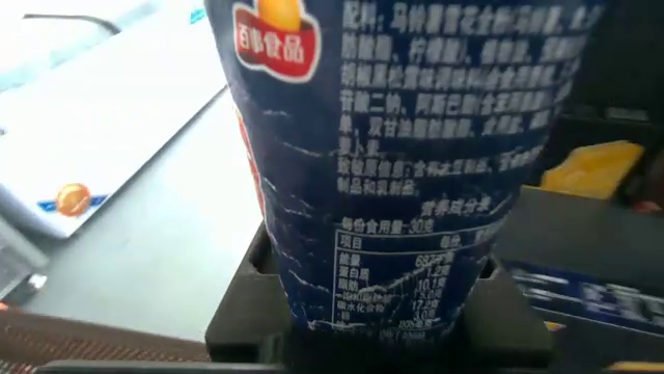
Question: what depth is point (43,326) at
A rough figure will do.
Answer: approx. 38 cm

